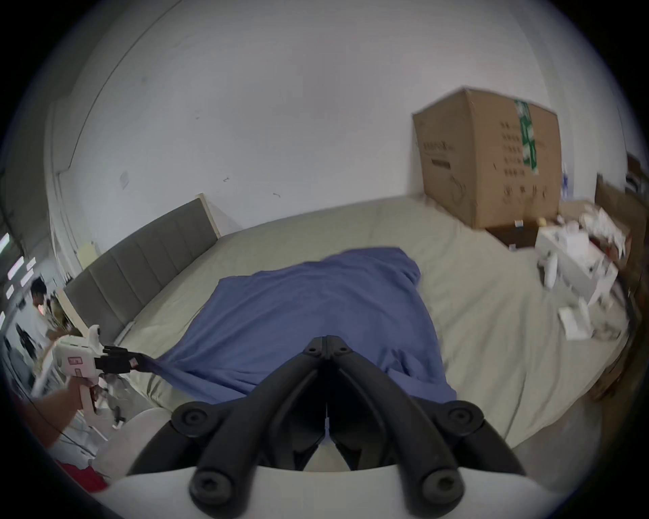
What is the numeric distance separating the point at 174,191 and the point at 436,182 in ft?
6.142

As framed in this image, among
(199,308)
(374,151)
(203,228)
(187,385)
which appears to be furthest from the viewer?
(203,228)

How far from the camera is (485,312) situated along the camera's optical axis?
0.910 feet

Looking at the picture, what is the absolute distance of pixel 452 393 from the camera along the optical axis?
0.581 ft

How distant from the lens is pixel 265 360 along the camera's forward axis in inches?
12.77

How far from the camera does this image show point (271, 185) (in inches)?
45.13

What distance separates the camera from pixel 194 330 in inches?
17.63

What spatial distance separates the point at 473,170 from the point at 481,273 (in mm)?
357

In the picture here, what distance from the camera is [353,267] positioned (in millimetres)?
509

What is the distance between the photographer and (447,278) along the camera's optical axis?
38.9 centimetres

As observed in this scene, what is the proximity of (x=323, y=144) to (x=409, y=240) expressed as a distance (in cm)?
77.9

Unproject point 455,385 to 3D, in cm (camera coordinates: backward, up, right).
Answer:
(-19.8, -18.4, 19.2)

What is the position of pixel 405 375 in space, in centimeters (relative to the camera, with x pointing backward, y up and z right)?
(-22.9, -16.6, 11.7)

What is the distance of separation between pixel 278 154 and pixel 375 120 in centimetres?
60.6

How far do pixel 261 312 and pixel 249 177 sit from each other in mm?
1011

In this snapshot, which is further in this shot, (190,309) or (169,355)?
(190,309)

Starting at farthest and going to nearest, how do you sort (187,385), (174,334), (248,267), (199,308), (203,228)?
(203,228) > (248,267) > (199,308) > (174,334) > (187,385)

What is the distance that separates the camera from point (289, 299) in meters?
0.477

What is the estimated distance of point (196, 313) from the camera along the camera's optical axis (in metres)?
0.525

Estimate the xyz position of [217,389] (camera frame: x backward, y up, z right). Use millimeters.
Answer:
(-258, -233, -192)

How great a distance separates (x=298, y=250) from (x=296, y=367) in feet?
2.146

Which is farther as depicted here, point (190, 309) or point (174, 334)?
point (190, 309)

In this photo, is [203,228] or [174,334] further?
[203,228]
